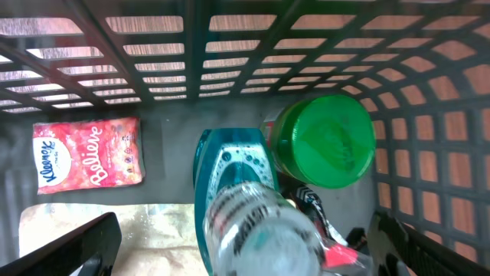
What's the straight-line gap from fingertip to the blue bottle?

Around 1.0 in, I'd say.

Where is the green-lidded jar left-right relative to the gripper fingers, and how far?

About 2.0 in right.

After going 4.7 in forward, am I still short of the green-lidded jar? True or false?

False.

